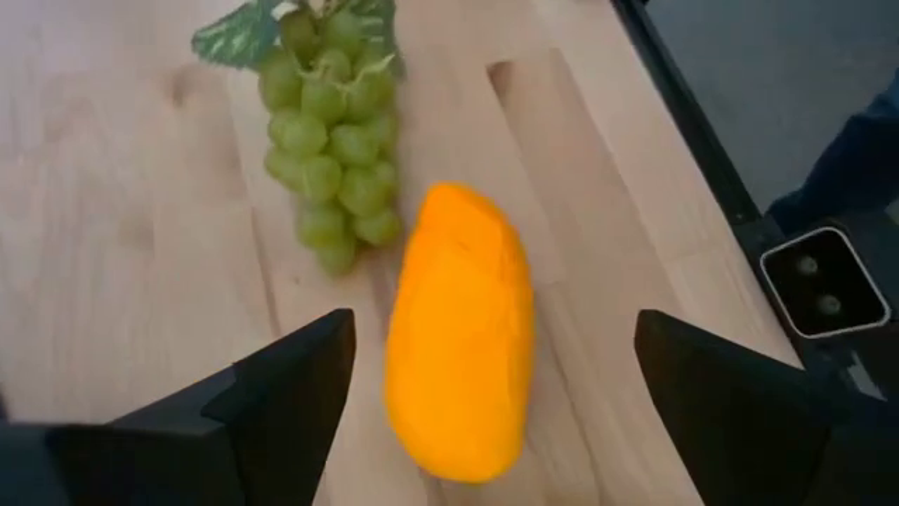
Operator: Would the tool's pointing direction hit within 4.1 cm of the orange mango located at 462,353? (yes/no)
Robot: Yes
